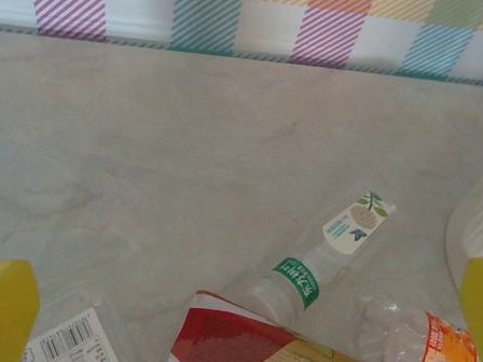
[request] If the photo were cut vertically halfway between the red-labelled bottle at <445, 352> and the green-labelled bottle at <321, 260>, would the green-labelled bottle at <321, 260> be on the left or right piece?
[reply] Left.
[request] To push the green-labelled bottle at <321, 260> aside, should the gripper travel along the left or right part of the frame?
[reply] Right.
